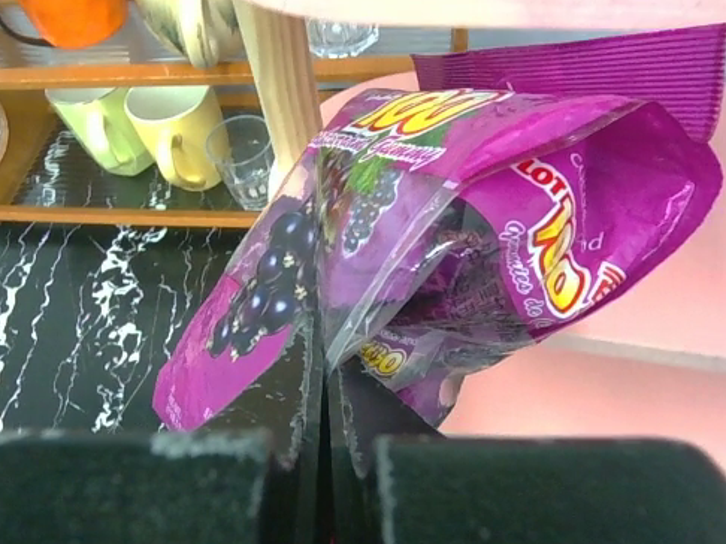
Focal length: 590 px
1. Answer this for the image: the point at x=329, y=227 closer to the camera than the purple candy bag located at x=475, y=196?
no
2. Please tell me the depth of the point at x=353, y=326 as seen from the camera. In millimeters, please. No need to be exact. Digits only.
115
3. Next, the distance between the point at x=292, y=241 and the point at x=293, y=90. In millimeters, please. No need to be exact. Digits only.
143
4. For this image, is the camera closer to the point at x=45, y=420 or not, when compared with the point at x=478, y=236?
no
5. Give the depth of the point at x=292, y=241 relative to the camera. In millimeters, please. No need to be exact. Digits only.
161
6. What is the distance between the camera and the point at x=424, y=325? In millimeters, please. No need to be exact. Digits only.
126
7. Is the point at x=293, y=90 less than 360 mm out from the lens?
yes
